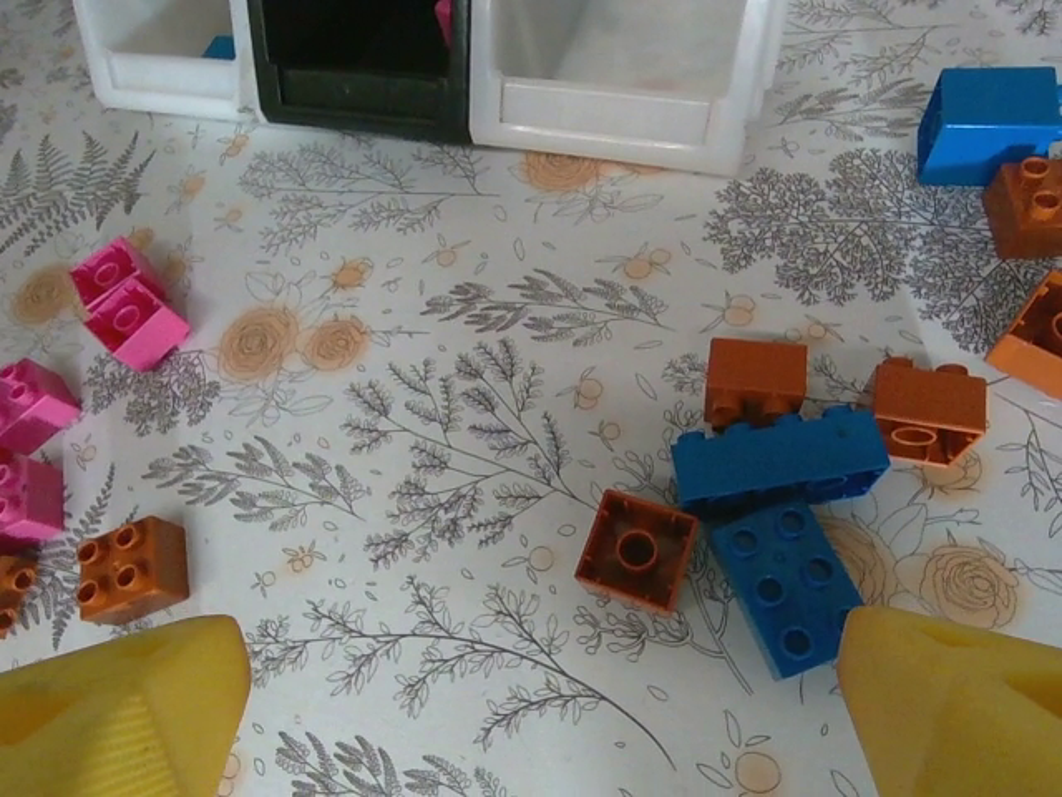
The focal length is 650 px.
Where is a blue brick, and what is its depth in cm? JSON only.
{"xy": [823, 460], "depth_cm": 19.8}
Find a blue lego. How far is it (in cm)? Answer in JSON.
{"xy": [993, 117], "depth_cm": 24.0}
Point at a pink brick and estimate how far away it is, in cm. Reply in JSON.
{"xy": [38, 405], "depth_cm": 29.2}
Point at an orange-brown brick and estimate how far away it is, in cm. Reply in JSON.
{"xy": [135, 568], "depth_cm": 23.8}
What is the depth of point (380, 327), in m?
0.294
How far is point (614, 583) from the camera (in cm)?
21.1
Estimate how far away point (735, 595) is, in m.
0.211
